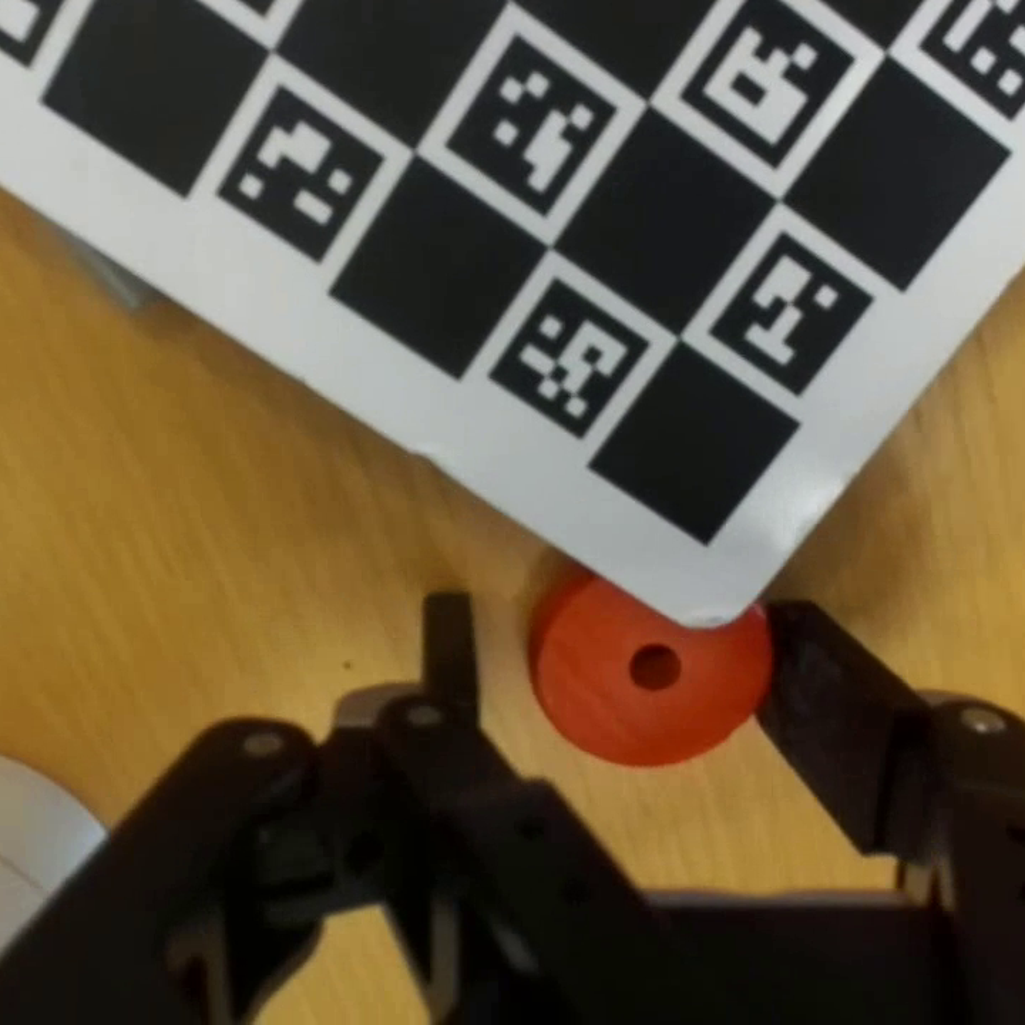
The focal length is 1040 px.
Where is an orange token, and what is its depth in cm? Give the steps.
Pixel: (654, 685)
Edge pixels: (530, 654), (762, 698)
Apparent size = sqrt((762 - 530)^2 + (698 - 654)^2) = 236 px
Real size: about 3.6 cm
Depth = focal length * real size / apparent size = 1040 * 3.6 / 236 = 15.9 cm
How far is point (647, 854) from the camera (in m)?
0.183
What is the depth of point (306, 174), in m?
0.127
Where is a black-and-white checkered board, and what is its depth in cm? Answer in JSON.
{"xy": [617, 197], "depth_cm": 12.8}
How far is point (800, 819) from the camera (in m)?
0.179
